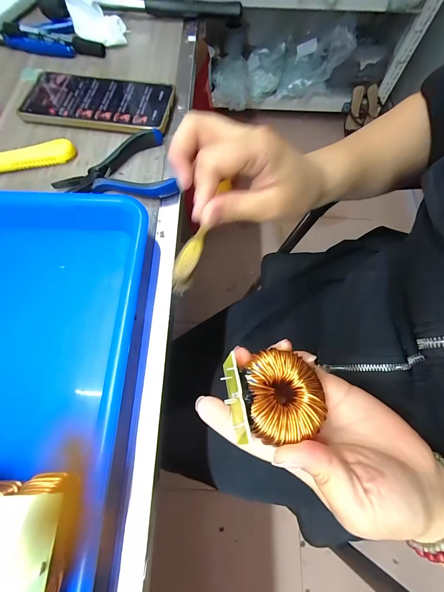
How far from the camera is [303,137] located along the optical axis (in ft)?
4.11

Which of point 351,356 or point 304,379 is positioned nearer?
point 304,379

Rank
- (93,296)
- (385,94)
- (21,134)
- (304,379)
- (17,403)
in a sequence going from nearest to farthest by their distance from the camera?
1. (304,379)
2. (17,403)
3. (93,296)
4. (21,134)
5. (385,94)

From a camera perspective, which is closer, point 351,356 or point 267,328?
point 351,356

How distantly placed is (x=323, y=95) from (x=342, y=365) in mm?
1411

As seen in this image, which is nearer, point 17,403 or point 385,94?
point 17,403

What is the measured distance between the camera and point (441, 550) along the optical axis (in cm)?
14.1

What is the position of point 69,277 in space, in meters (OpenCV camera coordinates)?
(-0.140, -0.017, 0.231)

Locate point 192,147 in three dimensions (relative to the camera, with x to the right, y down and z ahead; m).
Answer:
(-0.019, -0.097, 0.163)

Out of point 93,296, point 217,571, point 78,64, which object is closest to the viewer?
point 93,296

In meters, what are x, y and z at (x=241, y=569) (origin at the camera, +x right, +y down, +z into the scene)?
(0.056, 0.769, 0.723)

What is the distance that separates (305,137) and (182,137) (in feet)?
4.49

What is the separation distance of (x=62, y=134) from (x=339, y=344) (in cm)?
38.0

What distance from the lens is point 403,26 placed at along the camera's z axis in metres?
1.15

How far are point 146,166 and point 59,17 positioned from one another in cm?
29.5

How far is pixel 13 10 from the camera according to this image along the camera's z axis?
324mm

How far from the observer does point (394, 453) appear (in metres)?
0.15

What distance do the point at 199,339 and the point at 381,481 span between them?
28.9 centimetres

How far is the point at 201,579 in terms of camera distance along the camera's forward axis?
2.230ft

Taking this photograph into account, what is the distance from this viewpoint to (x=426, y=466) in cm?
15.0

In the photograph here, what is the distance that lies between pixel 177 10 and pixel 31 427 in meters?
0.53

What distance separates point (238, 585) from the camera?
706 millimetres

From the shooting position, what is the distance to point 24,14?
33.3cm
